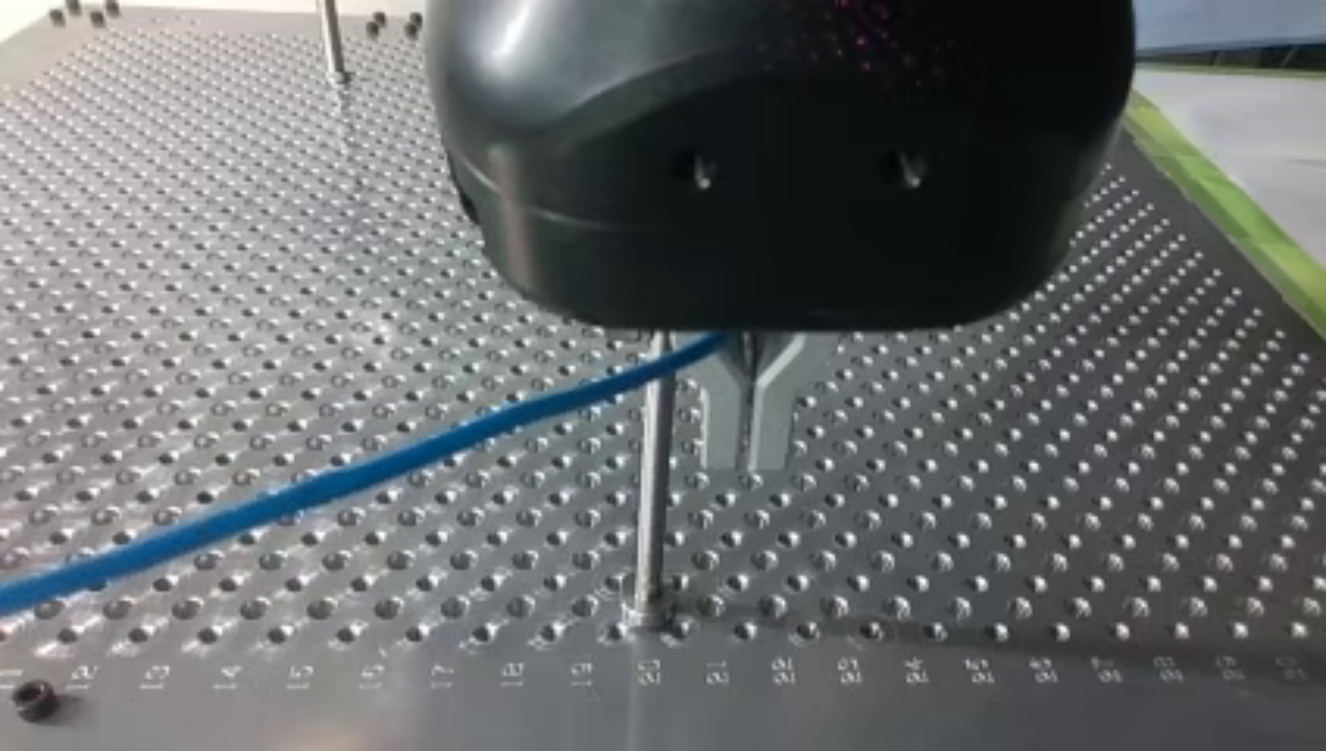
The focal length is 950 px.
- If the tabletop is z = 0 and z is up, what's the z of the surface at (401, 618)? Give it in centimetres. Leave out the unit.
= 0.0
